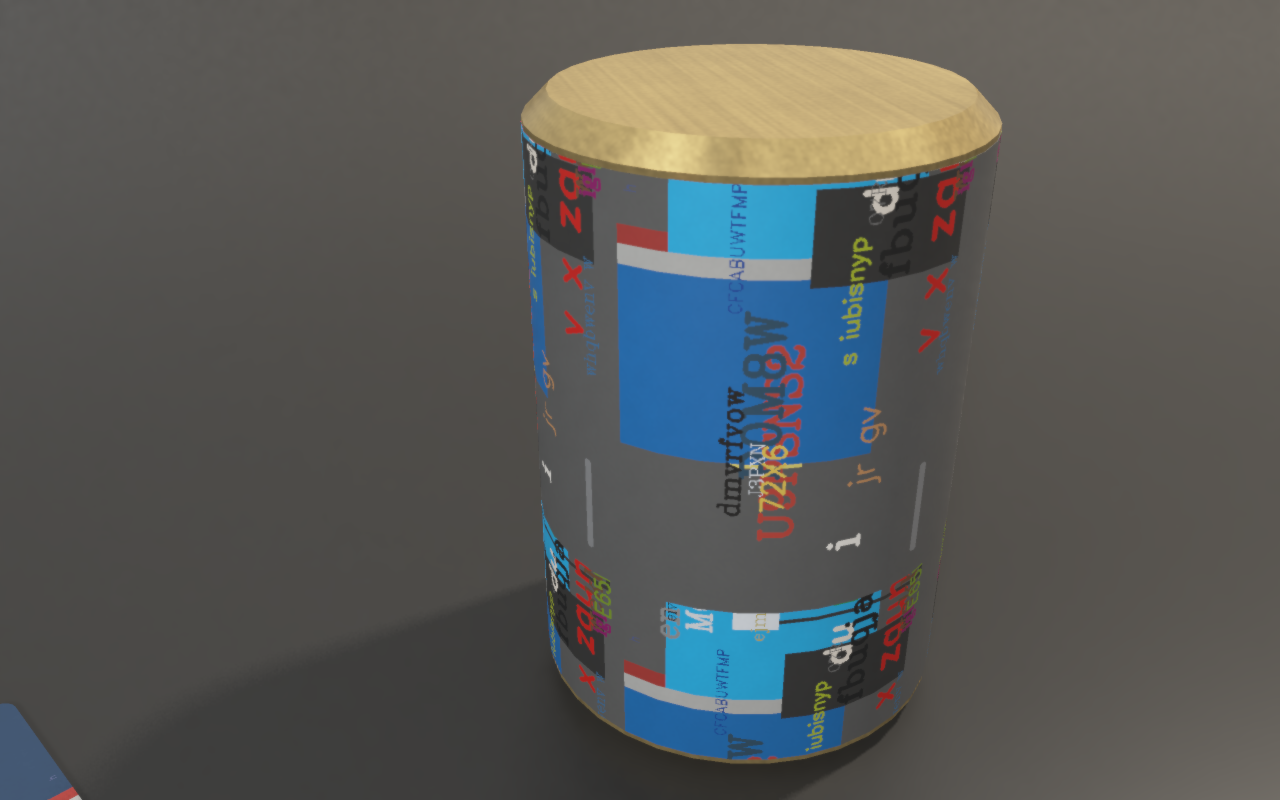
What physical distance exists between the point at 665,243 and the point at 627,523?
0.05 meters

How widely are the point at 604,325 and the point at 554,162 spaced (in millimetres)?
24

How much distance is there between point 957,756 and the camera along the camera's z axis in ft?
0.65

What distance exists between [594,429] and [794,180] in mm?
51

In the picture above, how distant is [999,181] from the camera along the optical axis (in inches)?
19.78

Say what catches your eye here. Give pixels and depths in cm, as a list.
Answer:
- can (750, 381): 15.9 cm

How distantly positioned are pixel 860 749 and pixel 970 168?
0.10 metres

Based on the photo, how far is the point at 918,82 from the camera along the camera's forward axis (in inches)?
6.94

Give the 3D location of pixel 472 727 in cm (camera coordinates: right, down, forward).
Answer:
(-3.0, 6.0, 20.6)

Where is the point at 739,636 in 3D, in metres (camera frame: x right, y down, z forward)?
(0.016, 0.038, 0.180)

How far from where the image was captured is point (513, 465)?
0.29 m

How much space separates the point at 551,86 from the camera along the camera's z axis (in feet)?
0.57

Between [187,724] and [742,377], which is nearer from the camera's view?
[742,377]

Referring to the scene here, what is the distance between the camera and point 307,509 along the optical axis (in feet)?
0.89

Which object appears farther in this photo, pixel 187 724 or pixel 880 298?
pixel 187 724

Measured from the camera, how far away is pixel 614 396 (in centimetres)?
16.9

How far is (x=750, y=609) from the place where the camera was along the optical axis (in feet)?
0.58

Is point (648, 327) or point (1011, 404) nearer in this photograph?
point (648, 327)
